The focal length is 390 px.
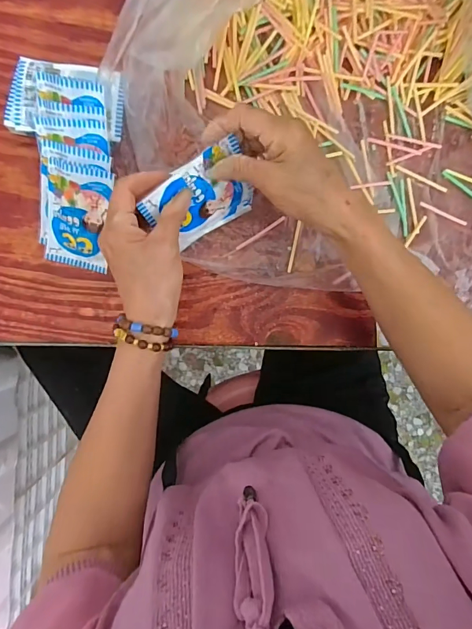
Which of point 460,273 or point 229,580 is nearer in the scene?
point 229,580

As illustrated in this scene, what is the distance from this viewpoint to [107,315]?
424 millimetres

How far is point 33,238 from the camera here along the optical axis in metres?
0.415

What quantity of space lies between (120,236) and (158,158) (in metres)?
0.138

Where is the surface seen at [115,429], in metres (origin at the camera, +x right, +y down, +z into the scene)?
(-0.100, 0.095, 0.327)

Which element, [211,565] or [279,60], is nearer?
[211,565]

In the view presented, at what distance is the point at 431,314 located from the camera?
0.324 m

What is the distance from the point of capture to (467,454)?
304 millimetres

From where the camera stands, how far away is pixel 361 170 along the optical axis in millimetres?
429

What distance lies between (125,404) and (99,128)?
0.849 feet

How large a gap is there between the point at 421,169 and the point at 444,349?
219 mm

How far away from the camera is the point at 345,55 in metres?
0.416

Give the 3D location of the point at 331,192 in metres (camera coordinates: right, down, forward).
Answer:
(0.078, -0.100, 0.323)

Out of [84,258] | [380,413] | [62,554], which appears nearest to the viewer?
[62,554]

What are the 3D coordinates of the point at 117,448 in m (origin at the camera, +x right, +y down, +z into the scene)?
(-0.097, 0.110, 0.323)

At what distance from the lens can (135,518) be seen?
340 millimetres

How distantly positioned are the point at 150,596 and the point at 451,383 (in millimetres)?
276

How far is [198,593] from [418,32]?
53.8 cm

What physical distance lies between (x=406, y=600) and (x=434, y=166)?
41.0 centimetres

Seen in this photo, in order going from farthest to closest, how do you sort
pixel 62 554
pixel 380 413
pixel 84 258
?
pixel 380 413
pixel 84 258
pixel 62 554

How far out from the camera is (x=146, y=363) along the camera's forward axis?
332 mm

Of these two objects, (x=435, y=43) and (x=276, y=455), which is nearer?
(x=276, y=455)

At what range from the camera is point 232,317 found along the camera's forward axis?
428mm
